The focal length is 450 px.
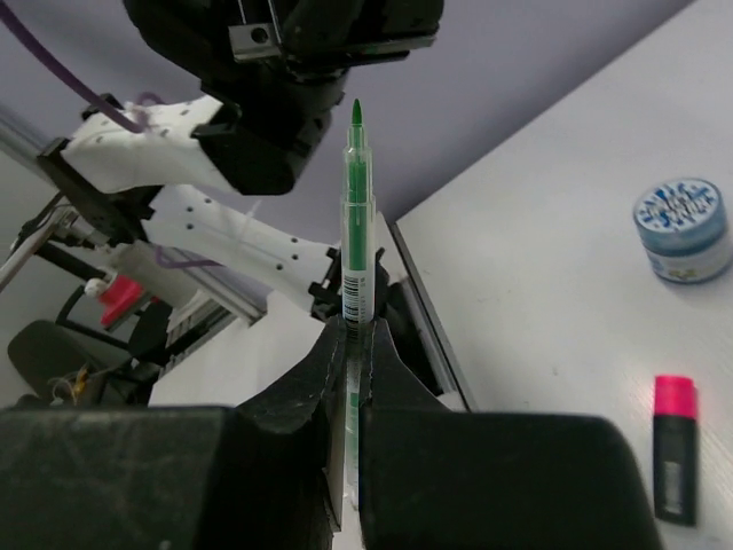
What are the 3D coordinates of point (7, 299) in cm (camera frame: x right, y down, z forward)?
(-180.8, 13.7, 217.5)

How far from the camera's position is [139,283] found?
1046mm

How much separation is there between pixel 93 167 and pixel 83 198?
0.178ft

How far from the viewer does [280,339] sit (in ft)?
2.418

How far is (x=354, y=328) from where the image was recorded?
0.431 ft

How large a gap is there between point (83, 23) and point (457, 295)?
58.2cm

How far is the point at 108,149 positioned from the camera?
1.165 ft

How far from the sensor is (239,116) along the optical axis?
272 millimetres

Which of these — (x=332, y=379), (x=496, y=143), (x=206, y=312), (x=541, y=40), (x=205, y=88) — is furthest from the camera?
(x=206, y=312)

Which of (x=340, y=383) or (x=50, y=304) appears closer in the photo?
(x=340, y=383)

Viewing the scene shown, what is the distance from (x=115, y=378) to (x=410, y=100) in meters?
2.355

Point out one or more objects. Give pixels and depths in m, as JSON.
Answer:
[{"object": "thin green-tipped pen", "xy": [355, 218], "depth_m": 0.118}, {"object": "pink highlighter", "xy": [674, 447], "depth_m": 0.317}]

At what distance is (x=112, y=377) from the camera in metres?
2.351

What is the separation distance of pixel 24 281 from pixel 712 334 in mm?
2649

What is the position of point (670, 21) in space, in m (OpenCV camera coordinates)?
(0.422, -0.360, 0.638)

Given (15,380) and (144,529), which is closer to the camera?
(144,529)

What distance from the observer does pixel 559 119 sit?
0.652 metres

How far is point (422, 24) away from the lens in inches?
5.99
